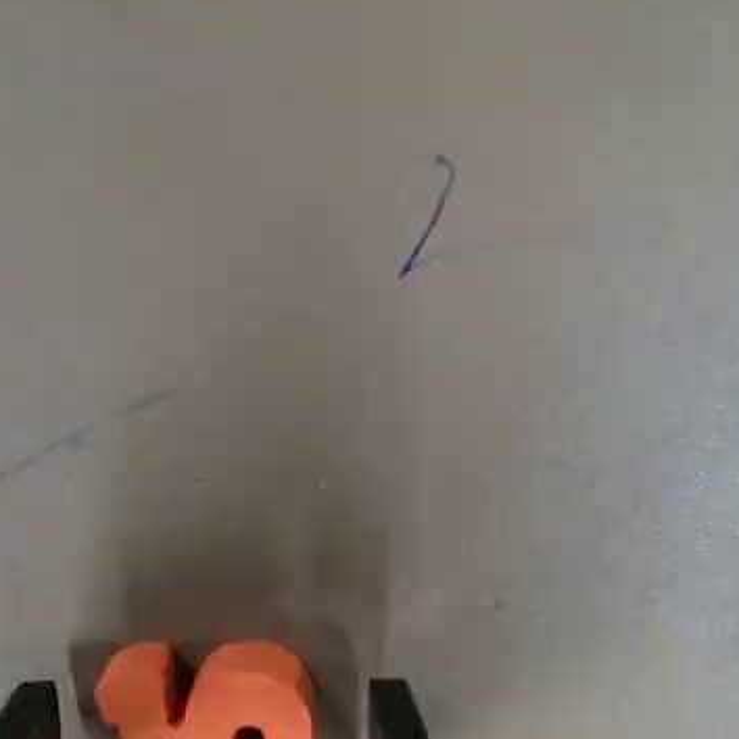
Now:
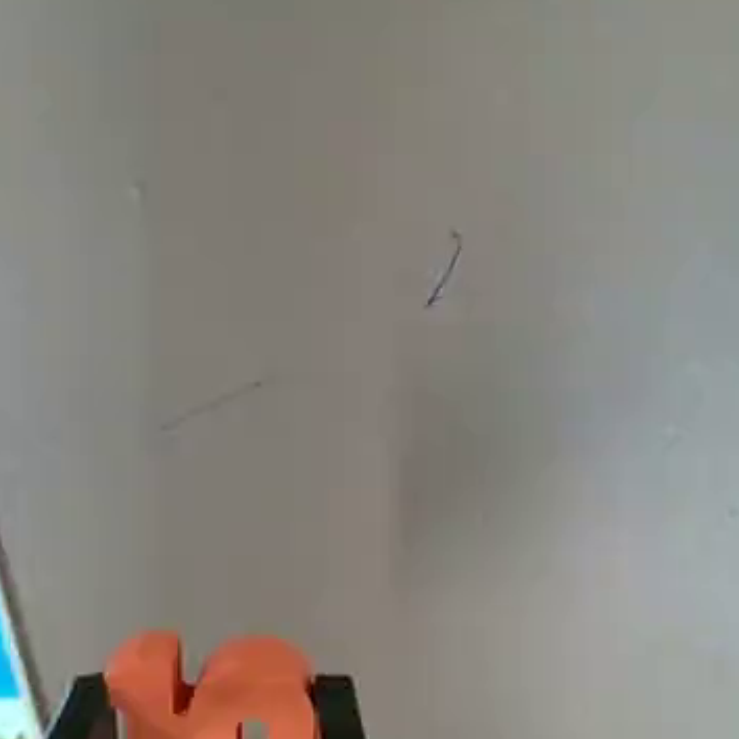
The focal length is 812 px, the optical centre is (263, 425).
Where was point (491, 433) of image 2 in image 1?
[504, 477]
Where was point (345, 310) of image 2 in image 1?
[267, 285]
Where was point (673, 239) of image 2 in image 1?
out of view
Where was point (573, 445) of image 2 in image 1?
[632, 494]
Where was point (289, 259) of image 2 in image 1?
[173, 206]
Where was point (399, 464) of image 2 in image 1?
[361, 528]
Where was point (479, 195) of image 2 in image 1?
[479, 91]
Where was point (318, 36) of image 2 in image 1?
out of view
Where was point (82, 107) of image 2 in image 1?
out of view
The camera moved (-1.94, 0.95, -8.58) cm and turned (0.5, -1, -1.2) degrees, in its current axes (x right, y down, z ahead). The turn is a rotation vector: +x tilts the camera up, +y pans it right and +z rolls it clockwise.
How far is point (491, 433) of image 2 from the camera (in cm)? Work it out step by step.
In image 1: (504, 477)
Lens distortion: small
With the camera's turn undone = (504, 477) rotated by (-0.5, 1, 1.2) degrees = (518, 490)
Disparity in y = 490 - 433 = 57 px
Pixels from centre = 490 - 425 = 65 px
Depth = (focal length * move down - pixels from centre * move ahead) / disparity = (812 * 0.95 - 65 * (-8.58)) / 57 = (771.4 - (-557.7)) / 57 = 1329.1 / 57 = 23.3 cm
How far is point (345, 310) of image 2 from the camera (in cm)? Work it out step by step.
In image 1: (267, 285)
Lens distortion: small
With the camera's turn undone = (267, 285) rotated by (-0.5, 1, 1.2) degrees = (284, 293)
Disparity in x = 284 - 345 = -61 px
Pixels from centre = 284 - 263 = 21 px
Depth = (focal length * move right - pixels from centre * move ahead) / disparity = (812 * (-1.94) - 21 * (-8.58)) / (-61) = (-1575.28 - (-180.18)) / (-61) = -1395.1 / (-61) = 22.9 cm
